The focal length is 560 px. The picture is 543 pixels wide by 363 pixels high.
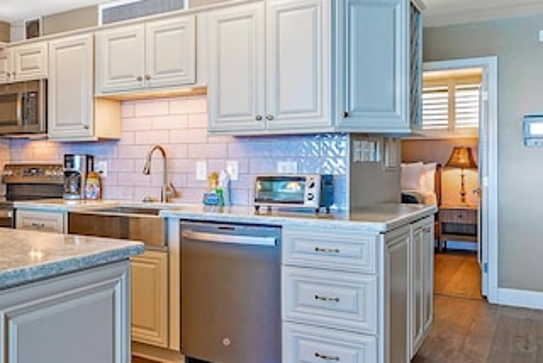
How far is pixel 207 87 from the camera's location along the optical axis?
344 centimetres

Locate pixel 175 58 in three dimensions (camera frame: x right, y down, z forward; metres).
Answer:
(-0.61, -0.77, 3.53)

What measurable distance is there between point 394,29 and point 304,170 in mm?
927

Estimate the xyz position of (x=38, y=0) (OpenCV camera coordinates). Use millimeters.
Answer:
(-1722, -1325, 4072)

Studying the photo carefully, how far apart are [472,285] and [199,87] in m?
3.51

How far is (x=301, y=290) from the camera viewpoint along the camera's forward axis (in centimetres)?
268

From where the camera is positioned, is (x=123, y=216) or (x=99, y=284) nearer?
(x=99, y=284)

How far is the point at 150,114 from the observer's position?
4.03m

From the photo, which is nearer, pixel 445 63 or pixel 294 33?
pixel 294 33

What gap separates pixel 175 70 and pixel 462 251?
17.9 feet

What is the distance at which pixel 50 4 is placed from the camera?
4.16m

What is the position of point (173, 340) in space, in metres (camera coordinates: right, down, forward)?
(-0.56, 0.90, 3.09)

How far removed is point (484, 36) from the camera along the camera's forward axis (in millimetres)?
4895

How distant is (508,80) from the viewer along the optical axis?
4785 mm

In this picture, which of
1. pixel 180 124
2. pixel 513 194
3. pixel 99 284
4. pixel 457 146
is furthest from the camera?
pixel 457 146

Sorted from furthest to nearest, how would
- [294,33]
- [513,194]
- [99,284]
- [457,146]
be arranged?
[457,146] → [513,194] → [294,33] → [99,284]

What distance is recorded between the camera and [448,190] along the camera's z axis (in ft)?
25.6

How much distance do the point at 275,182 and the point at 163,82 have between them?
1028mm

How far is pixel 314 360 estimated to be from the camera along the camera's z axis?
2.66 meters

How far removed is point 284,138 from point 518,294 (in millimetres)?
2607

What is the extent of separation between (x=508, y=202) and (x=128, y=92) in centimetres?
320

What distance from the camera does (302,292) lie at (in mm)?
2676

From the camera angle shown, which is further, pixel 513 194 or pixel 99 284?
pixel 513 194
